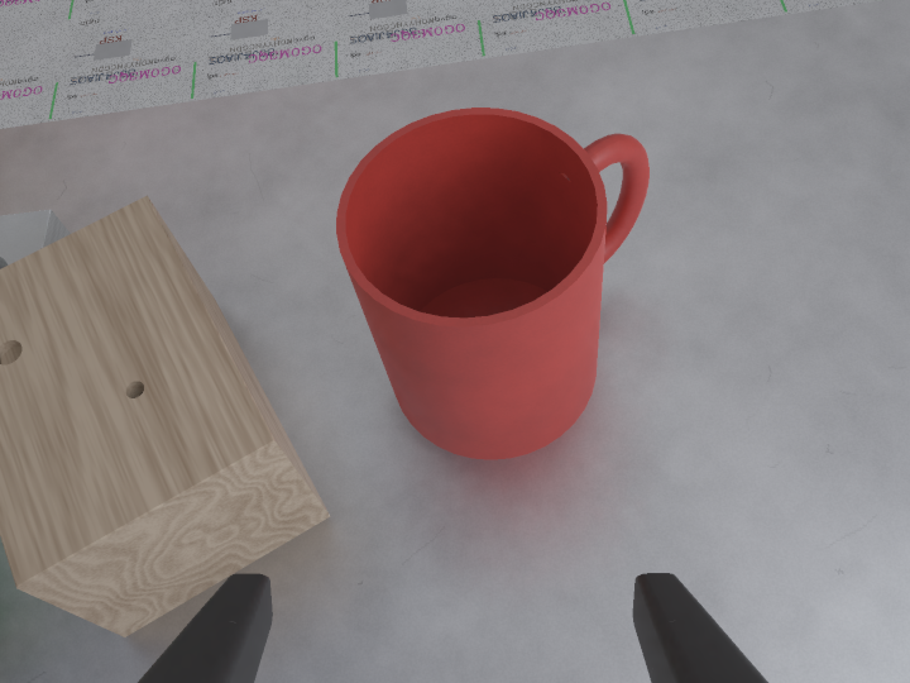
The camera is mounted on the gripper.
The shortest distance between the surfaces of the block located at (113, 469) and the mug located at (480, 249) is 4.5 cm.
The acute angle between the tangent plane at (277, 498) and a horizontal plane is 90 deg.
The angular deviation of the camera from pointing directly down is 30 deg.
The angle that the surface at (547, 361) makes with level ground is 90 deg.
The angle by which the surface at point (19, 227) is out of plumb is 90 deg.
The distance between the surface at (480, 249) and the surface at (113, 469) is 16.5 cm.
